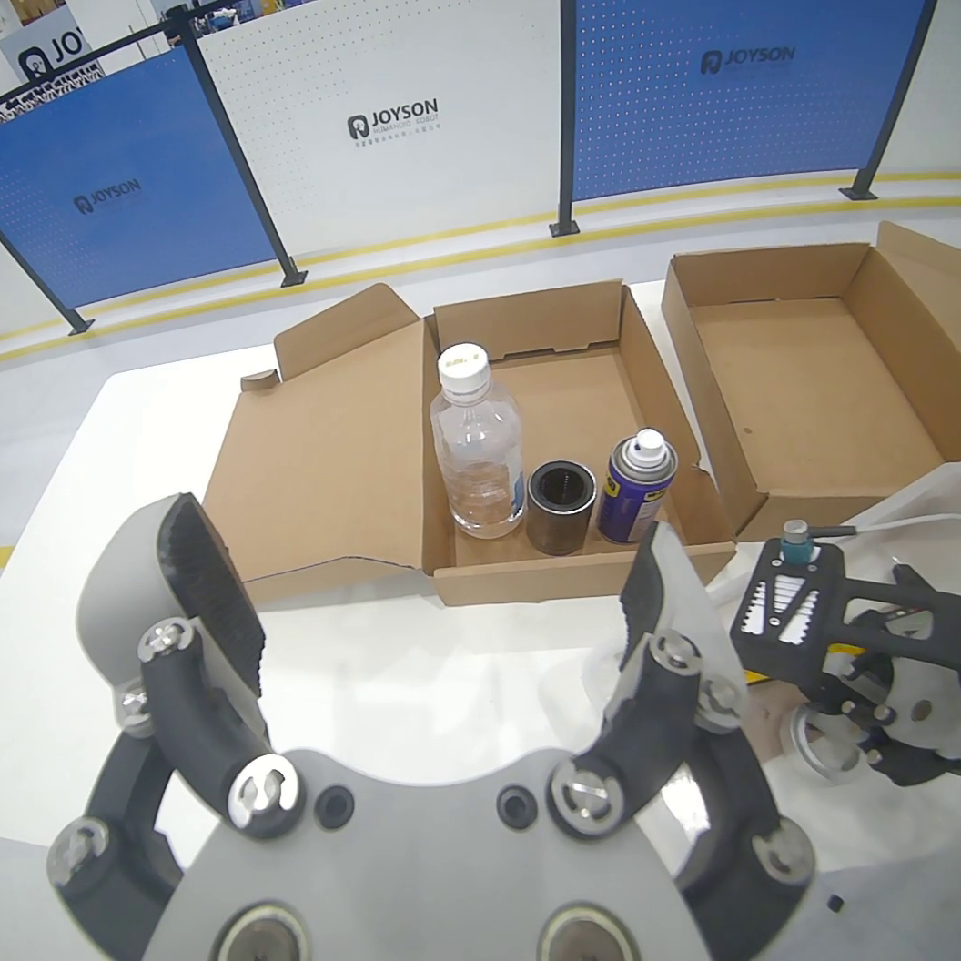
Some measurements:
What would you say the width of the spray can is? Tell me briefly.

Somewhere near 40 mm.

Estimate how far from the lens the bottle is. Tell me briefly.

The depth is 295 mm.

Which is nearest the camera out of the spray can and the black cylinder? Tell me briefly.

The spray can is the nearer one.

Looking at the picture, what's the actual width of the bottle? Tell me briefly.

About 61 mm, judging by the image.

